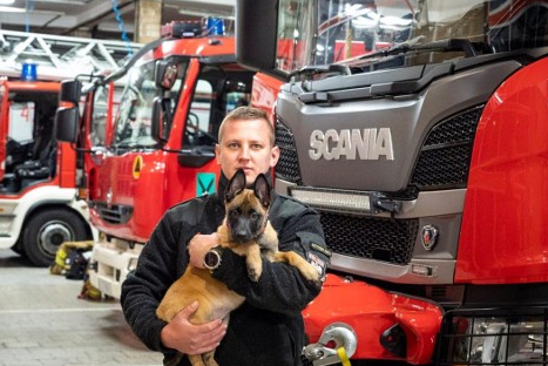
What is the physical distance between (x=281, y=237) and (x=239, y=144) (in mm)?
370

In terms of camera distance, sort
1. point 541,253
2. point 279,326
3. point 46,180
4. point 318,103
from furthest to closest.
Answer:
point 46,180 → point 318,103 → point 541,253 → point 279,326

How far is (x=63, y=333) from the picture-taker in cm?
960

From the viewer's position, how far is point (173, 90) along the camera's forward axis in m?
9.49

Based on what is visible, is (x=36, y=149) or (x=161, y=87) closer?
(x=161, y=87)

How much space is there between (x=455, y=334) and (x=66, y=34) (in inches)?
953

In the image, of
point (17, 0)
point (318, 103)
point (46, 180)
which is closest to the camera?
point (318, 103)

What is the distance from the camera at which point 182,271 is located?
3.14 m

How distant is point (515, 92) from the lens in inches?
143

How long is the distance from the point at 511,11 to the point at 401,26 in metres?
0.77

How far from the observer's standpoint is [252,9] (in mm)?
5324

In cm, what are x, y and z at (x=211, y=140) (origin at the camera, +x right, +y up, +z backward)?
(-62, 43, -965)

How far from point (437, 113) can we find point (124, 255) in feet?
18.5

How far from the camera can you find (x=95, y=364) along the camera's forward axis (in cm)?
823

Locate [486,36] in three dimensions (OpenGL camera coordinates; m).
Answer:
(0.88, 0.61, -4.07)

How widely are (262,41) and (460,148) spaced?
1.83 m

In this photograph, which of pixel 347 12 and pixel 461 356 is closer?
pixel 461 356

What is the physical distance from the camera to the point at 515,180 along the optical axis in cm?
363

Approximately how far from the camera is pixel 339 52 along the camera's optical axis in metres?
5.06

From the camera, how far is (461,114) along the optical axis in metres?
3.84

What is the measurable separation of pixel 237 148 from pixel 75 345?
653 cm

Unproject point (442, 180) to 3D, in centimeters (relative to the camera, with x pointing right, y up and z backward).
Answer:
(67, 1, -392)

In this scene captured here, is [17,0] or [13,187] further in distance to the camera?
[17,0]
